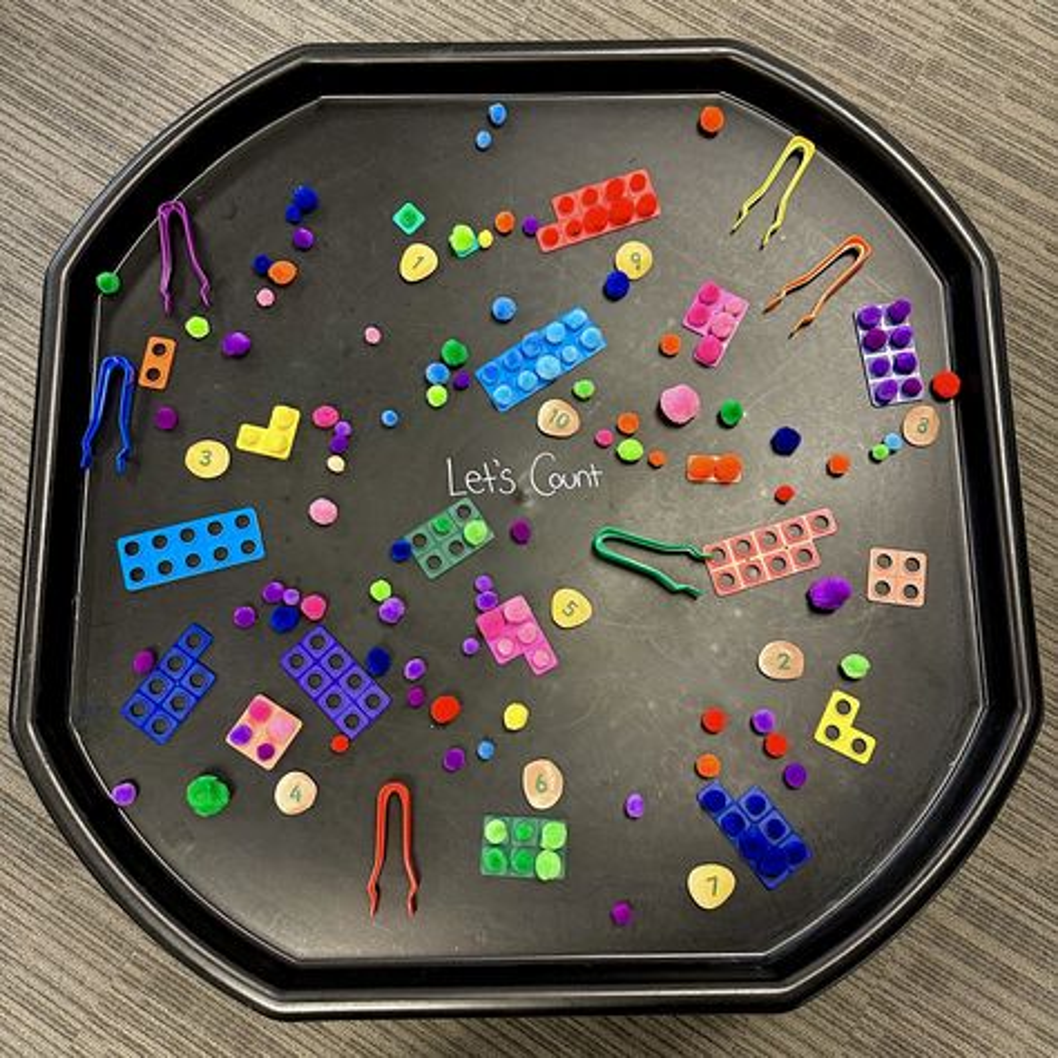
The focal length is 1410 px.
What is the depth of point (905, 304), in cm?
100.2
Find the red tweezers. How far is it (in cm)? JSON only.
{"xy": [382, 844], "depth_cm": 95.3}
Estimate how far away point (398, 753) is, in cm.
96.5
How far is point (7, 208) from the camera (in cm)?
129.9
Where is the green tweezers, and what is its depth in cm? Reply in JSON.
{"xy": [648, 547], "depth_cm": 98.5}
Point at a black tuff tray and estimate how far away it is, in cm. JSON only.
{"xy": [396, 481], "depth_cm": 99.2}
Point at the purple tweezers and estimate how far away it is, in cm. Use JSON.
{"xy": [168, 253], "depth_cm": 100.4}
